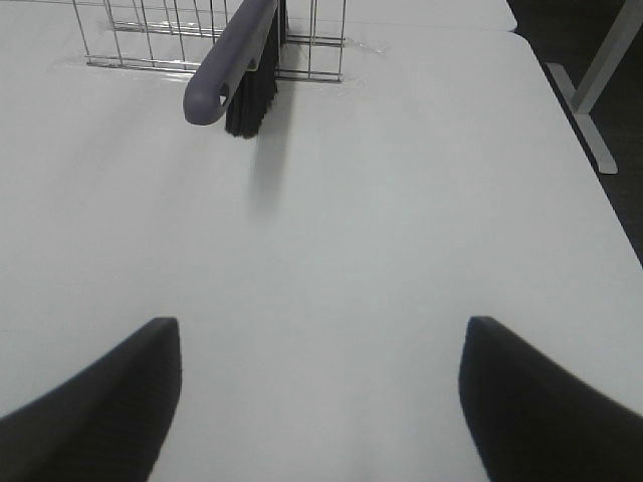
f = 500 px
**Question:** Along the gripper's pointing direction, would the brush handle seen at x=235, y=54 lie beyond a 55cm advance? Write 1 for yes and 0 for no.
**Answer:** 0

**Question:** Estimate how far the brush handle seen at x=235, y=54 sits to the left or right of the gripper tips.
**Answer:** 6.1cm left

